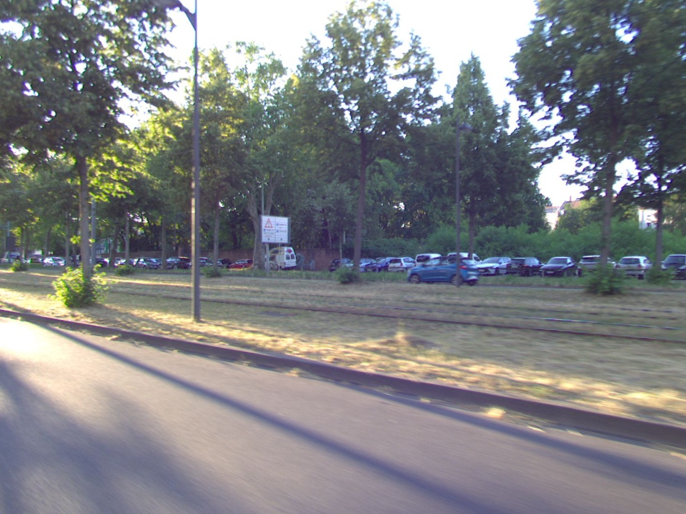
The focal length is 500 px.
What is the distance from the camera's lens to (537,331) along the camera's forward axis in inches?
338

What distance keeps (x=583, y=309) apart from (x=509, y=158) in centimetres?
1682

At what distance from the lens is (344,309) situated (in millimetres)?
12504

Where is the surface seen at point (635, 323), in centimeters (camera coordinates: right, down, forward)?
(557, 124, 935)

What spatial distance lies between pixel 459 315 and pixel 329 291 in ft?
28.5

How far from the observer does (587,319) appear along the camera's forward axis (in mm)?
10129

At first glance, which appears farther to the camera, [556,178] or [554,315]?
[556,178]

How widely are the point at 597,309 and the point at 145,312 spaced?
10783mm

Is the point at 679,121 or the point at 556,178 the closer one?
the point at 679,121

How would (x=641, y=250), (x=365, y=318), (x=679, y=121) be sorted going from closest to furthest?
(x=365, y=318) → (x=679, y=121) → (x=641, y=250)

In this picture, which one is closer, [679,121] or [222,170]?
[679,121]

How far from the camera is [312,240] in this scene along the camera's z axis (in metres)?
62.5

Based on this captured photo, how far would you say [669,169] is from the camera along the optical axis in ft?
81.0

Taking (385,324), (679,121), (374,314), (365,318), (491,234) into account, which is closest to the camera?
(385,324)

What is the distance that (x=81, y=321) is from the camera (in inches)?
409

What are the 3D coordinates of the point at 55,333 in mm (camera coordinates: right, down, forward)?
(-5515, 1433, 9893)

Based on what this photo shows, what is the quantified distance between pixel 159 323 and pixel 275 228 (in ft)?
97.2

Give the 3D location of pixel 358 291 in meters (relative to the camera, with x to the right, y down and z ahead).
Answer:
(0.61, 1.28, 18.91)

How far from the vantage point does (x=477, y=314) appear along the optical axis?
1128 cm

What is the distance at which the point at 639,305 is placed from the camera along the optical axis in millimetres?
12825

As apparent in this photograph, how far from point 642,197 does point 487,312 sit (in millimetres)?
16549

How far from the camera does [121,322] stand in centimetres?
994

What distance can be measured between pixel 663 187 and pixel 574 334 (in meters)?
19.5
